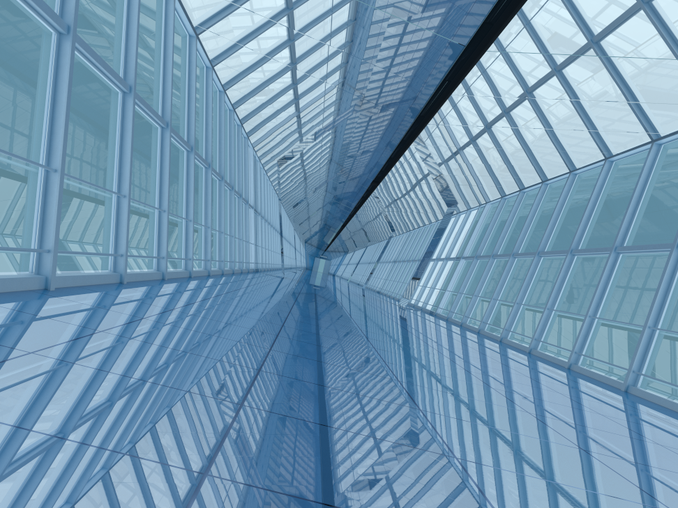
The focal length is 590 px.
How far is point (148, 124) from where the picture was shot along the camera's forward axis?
26.3m

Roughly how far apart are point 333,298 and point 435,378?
36.0ft

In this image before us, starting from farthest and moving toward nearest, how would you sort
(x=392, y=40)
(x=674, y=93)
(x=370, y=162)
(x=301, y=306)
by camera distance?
1. (x=370, y=162)
2. (x=301, y=306)
3. (x=674, y=93)
4. (x=392, y=40)

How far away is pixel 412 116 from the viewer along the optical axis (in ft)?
34.5

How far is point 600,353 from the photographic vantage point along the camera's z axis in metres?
31.5

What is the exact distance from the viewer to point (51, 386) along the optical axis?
2.60m

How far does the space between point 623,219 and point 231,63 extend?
8.47 meters

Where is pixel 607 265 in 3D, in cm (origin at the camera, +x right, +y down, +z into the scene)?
(499, 18, 1150)

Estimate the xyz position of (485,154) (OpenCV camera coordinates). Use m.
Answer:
(3.38, -2.21, 13.52)

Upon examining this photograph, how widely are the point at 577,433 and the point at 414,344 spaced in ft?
13.2

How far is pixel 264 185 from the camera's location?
78.0ft

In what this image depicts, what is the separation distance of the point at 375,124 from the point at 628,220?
17.0 ft

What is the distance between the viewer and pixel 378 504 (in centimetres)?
225

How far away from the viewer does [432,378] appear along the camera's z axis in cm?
563

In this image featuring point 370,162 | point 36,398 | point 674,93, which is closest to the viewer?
point 36,398

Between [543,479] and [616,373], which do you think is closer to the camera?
[543,479]

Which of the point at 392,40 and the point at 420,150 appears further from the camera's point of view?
the point at 420,150

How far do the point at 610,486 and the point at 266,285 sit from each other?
474 inches

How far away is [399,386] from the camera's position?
4.77 meters

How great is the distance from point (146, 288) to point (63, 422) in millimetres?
5199

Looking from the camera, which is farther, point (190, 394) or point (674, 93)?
point (674, 93)

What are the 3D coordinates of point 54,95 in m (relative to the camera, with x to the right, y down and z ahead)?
(-2.60, -1.39, 5.24)

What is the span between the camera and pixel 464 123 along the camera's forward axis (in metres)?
10.6
